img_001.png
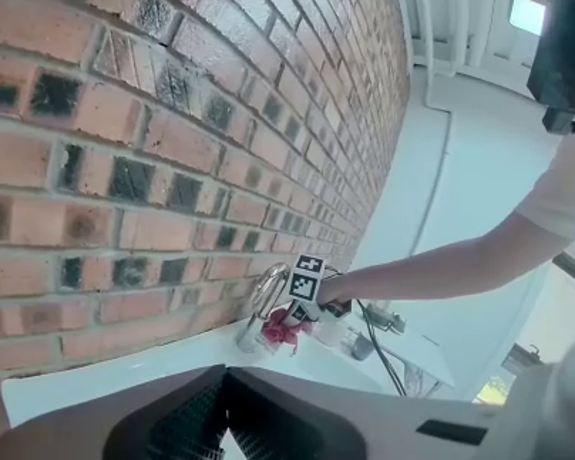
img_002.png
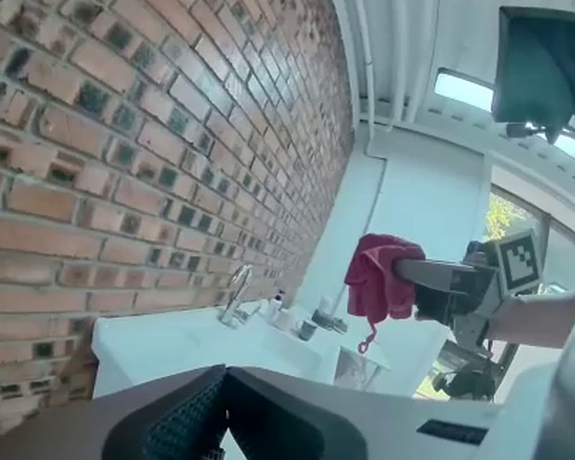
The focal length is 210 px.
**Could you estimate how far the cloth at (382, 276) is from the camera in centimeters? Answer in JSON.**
{"value_cm": 27.9}

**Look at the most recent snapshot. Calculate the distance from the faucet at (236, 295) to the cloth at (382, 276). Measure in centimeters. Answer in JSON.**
{"value_cm": 61.5}

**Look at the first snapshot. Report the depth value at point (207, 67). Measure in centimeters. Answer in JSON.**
{"value_cm": 22.8}

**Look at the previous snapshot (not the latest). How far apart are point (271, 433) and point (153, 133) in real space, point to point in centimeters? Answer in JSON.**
{"value_cm": 27.8}

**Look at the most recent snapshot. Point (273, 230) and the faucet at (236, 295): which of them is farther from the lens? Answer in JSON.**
{"value": "point (273, 230)"}

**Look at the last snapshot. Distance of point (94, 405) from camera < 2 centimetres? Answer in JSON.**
{"value": false}

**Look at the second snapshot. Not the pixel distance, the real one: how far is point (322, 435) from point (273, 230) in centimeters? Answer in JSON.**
{"value_cm": 100.0}

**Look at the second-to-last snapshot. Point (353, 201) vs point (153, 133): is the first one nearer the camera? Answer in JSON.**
{"value": false}

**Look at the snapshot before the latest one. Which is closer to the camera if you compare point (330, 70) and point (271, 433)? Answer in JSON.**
{"value": "point (271, 433)"}

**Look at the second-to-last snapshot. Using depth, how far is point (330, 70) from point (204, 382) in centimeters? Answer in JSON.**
{"value_cm": 62.1}

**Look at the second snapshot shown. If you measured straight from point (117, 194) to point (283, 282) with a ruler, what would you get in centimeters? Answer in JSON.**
{"value_cm": 132.4}

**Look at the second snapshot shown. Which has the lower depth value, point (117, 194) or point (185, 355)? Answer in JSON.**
{"value": "point (117, 194)"}

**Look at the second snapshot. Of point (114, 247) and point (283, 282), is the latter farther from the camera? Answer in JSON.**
{"value": true}

